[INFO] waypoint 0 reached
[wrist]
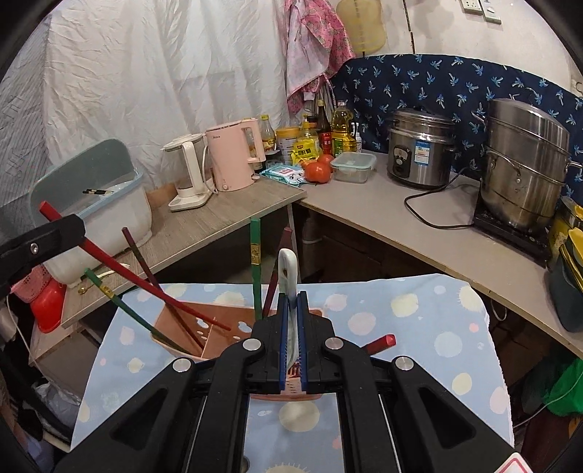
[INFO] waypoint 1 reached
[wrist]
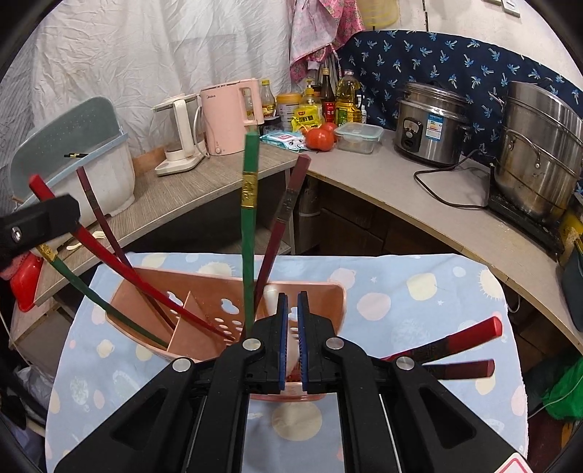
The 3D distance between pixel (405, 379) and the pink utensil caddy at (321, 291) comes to 9.7 cm.
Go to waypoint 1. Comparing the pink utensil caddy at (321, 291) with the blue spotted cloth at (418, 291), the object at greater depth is the blue spotted cloth.
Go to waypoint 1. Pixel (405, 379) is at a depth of 5.7 cm.
